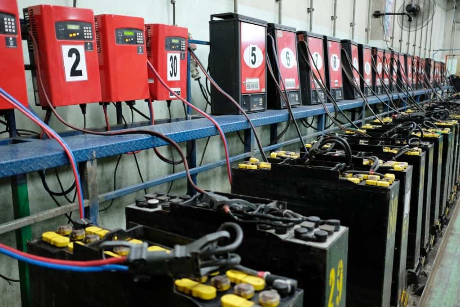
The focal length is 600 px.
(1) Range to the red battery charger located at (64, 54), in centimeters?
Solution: Depth: 283.3 cm.
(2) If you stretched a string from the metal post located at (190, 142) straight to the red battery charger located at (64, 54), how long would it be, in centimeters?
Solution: It's about 125.3 cm.
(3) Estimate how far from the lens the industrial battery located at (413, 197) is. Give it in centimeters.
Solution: It's roughly 284.5 cm from the lens.
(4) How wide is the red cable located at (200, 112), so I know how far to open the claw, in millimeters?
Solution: Best guess: 21 mm.
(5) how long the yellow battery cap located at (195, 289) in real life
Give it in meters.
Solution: It's about 0.122 m long.
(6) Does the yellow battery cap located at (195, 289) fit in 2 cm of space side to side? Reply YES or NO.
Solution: NO.
